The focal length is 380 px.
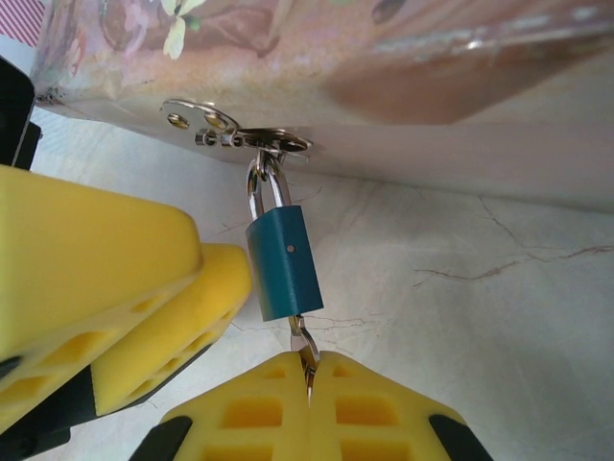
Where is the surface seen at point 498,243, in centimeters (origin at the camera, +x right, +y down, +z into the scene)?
(5.6, 0.3, 10.6)

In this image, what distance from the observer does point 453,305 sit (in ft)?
0.369

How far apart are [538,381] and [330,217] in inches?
3.35

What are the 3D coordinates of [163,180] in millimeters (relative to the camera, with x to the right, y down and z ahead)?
(-92, -34, 248)

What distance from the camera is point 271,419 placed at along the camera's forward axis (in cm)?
7.2

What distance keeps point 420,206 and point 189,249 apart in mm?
79

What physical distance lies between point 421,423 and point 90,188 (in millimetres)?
70

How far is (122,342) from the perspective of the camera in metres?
0.109

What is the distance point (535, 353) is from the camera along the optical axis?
9.7cm

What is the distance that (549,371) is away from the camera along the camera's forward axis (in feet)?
0.309

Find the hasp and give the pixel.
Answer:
[240, 135]

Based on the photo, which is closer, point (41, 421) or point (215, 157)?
point (41, 421)

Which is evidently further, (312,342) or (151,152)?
(151,152)

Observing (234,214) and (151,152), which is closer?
(234,214)

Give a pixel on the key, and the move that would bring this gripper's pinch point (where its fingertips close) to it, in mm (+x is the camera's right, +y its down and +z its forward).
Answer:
[305,353], offset (-1, -6, -4)

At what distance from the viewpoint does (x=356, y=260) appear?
13.8 centimetres

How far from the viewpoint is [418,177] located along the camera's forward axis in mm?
109

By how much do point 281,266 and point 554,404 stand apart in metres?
0.076

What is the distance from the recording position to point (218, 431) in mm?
60
